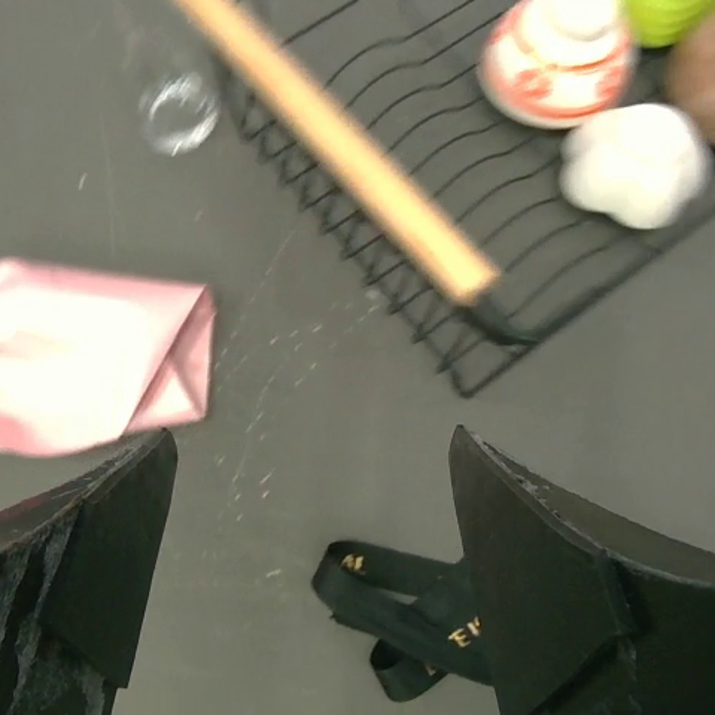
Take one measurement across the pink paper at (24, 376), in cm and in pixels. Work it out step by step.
Physical span ≈ 13.5 cm
Edges: (18, 454), (33, 264)
Span in pixels = √((33 - 18)² + (454 - 264)²) = 191 px
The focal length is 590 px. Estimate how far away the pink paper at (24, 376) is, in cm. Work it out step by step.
Depth = focal length · physical span / span in pixels = 590 · 13.5 / 191 = 41.7 cm
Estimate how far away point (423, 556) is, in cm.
37.6
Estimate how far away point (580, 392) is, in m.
0.400
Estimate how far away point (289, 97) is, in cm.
24.9
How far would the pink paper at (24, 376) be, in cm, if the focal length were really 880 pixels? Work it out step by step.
Depth = focal length · physical span / span in pixels = 880 · 13.5 / 191 = 62.2 cm
